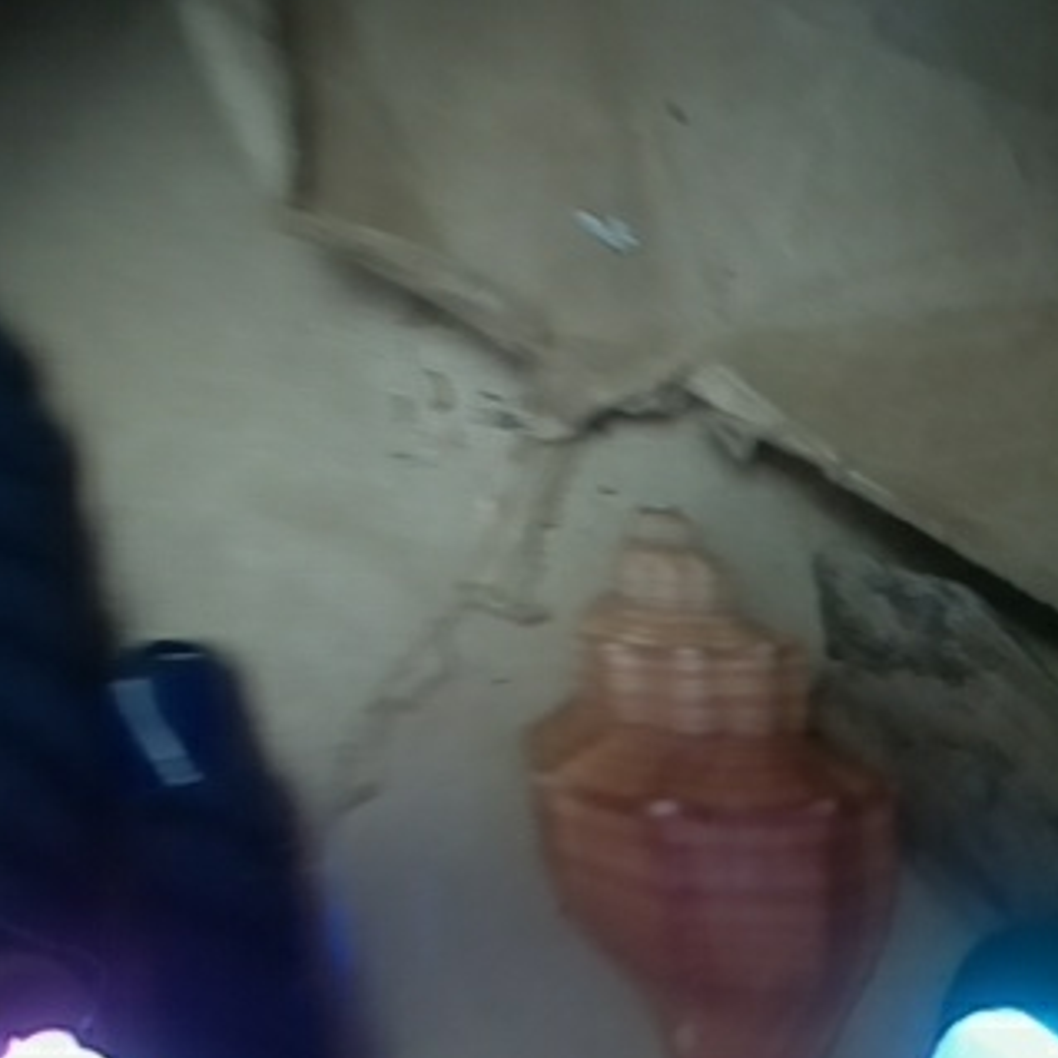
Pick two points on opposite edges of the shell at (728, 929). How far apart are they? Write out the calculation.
True size ≈ 2.6 cm
Endpoints: (626, 973), (895, 860)
Apparent size = sqrt((895 - 626)^2 + (973 - 860)^2) = 292 px
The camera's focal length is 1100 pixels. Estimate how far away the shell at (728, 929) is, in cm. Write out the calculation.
Depth = focal length * true size / apparent size = 1100 * 2.6 / 292 = 9.8 cm
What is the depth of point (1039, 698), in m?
0.108
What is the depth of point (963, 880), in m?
0.112
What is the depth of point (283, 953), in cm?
10.5
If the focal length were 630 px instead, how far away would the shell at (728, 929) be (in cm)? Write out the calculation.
Depth = focal length * true size / apparent size = 630 * 2.6 / 292 = 5.6 cm
